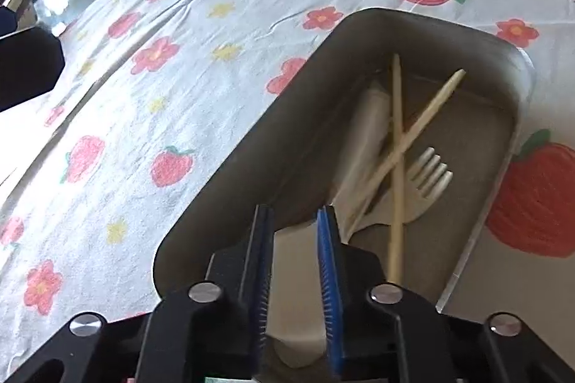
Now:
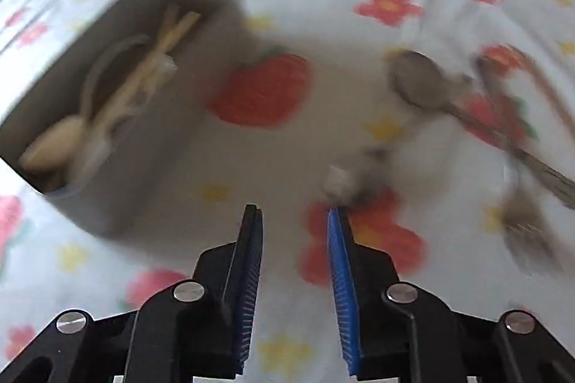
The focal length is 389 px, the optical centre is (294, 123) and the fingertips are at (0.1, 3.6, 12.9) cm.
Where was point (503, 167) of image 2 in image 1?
out of view
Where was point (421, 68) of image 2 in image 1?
out of view
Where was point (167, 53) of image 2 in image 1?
[423, 133]
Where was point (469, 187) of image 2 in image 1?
out of view
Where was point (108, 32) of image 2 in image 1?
[318, 85]
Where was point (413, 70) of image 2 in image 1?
out of view
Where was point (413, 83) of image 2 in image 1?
out of view
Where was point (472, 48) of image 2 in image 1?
out of view
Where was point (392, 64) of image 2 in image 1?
out of view
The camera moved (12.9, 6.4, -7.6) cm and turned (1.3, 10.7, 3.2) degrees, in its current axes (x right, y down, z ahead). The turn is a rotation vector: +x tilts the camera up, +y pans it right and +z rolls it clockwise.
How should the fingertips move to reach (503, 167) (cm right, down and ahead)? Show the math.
In image 1: out of view, so can't triangulate
Depth by eye ≈ 21.3 cm
Right of the camera ≈ 12.8 cm
Down from the camera ≈ 2.7 cm
Offset = (right, down, depth) - fingertips = (12.8, 2.7, 21.3) - (0.1, 3.6, 12.9) = (12.7, -0.9, 8.4) cm
Between the fingers? no
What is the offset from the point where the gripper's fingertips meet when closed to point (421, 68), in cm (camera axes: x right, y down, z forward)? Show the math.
In image 1: out of view, so can't triangulate
Depth by eye ≈ 25.6 cm
Right of the camera ≈ 8.8 cm
Down from the camera ≈ -3.8 cm
Offset = (right, down, depth) - fingertips = (8.8, -3.8, 25.6) - (0.1, 3.6, 12.9) = (8.7, -7.4, 12.7) cm
Between the fingers? no
